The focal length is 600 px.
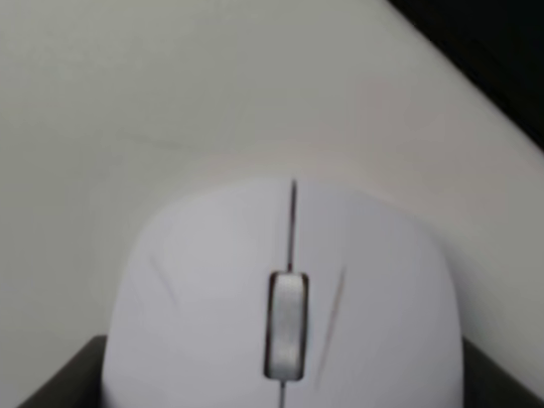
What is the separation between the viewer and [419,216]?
0.392ft

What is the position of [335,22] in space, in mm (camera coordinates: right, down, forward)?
(11, -33, 109)

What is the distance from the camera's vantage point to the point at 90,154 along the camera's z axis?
0.11 m

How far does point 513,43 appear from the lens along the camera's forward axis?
0.359 ft

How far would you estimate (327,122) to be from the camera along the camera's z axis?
114mm

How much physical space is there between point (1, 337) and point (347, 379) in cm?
7.3

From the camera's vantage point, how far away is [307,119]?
0.11m

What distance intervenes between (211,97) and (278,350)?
0.156ft

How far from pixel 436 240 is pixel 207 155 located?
4.8 cm

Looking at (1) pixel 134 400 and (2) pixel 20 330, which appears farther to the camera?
(2) pixel 20 330

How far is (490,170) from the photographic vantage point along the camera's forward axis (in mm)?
117

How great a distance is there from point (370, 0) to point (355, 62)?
1.1 centimetres

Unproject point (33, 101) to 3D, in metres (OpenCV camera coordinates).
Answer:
(-0.044, -0.019, 0.111)

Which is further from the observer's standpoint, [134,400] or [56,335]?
[56,335]

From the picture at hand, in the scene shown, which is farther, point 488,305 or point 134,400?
point 488,305

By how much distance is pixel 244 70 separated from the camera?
0.364 ft

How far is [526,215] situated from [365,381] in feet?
0.16

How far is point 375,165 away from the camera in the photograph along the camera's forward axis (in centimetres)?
11.6

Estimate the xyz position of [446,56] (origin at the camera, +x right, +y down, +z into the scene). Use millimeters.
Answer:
(32, -27, 111)

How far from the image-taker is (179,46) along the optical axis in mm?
109

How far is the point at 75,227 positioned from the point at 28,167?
14 mm
